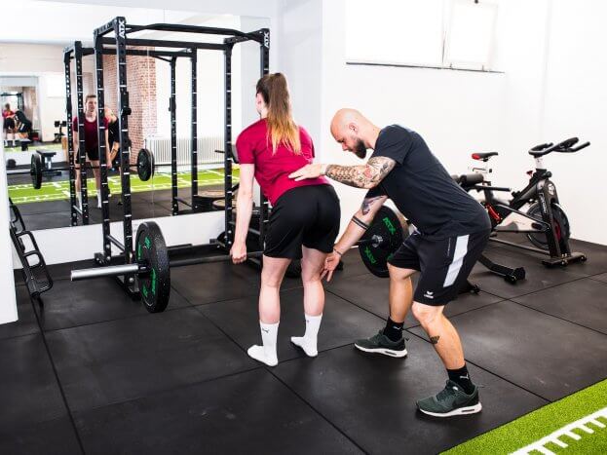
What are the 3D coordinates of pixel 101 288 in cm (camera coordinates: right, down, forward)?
(-126, 38, 361)

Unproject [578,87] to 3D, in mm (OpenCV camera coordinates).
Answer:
(2343, -1197, 4896)

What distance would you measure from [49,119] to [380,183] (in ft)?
9.09

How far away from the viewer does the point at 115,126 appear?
4.04 m

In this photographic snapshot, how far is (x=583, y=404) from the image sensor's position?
2.23 meters

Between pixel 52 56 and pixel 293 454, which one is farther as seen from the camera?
pixel 52 56

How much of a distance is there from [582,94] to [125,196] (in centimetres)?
384

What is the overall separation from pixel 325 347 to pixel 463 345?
2.20 ft

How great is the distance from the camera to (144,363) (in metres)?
2.59

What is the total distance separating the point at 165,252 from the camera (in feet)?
7.61

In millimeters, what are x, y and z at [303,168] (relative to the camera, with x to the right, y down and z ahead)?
(0, -222, 2154)

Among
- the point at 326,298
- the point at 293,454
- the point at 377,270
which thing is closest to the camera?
the point at 293,454

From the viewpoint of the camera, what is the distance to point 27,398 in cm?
229

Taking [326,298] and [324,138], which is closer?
[326,298]

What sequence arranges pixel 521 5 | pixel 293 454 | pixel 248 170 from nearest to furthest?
pixel 293 454, pixel 248 170, pixel 521 5

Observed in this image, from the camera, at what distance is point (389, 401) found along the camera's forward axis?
2.27 m

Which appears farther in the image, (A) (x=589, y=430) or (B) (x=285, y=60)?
(B) (x=285, y=60)

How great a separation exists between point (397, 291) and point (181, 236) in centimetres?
249

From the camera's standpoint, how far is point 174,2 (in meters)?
4.21

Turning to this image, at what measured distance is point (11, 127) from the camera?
12.1 ft

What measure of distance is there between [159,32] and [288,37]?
3.28 feet

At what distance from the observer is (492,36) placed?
541cm

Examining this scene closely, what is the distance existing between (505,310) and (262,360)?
153 centimetres
